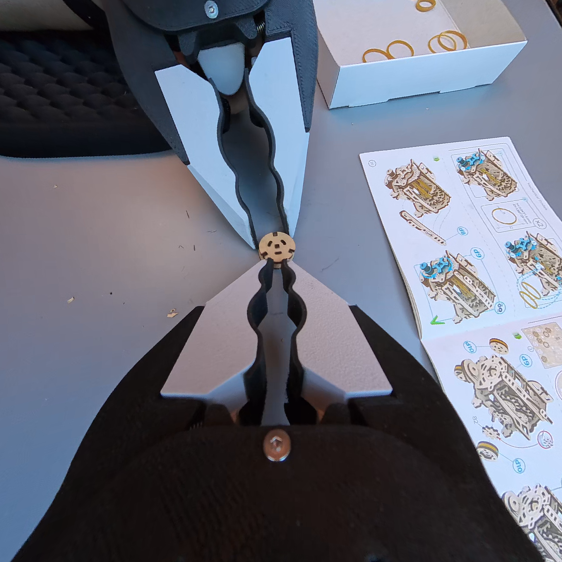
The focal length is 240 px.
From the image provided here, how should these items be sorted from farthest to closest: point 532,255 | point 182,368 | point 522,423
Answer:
point 532,255 > point 522,423 > point 182,368

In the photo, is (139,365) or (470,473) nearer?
(470,473)

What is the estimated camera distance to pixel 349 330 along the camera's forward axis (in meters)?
0.084

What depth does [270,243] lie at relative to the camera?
0.532ft

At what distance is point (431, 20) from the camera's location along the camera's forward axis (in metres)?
0.246

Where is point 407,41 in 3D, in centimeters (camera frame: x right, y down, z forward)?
(12.7, -24.0, 23.6)

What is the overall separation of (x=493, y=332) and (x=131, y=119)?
0.296 metres

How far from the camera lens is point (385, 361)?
0.238 ft

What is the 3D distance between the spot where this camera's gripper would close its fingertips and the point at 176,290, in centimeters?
7.2

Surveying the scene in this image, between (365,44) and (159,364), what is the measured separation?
0.326m

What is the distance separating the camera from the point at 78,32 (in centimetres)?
18.8

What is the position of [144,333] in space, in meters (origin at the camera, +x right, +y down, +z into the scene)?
(-0.088, 0.034, 0.151)

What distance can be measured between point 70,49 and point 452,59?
0.305 meters

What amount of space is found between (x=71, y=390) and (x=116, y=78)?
223 millimetres

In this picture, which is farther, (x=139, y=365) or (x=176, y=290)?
(x=176, y=290)

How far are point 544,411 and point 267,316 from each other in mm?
186

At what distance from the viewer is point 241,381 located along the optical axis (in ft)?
0.223

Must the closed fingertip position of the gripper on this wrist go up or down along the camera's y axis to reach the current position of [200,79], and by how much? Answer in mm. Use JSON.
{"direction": "up", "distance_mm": 86}

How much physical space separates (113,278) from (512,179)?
322 millimetres

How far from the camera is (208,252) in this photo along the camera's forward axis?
16.8cm

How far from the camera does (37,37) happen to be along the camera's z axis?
0.186 m

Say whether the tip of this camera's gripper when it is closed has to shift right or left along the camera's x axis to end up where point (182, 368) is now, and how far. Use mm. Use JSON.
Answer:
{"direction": "left", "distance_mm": 28}

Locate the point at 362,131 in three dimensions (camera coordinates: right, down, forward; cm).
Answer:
(7.1, -12.9, 20.4)

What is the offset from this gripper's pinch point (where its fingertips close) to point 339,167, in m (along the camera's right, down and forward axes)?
(0.049, -0.080, 0.041)

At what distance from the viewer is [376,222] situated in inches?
7.19

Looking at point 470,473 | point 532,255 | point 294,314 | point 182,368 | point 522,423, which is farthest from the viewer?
point 532,255
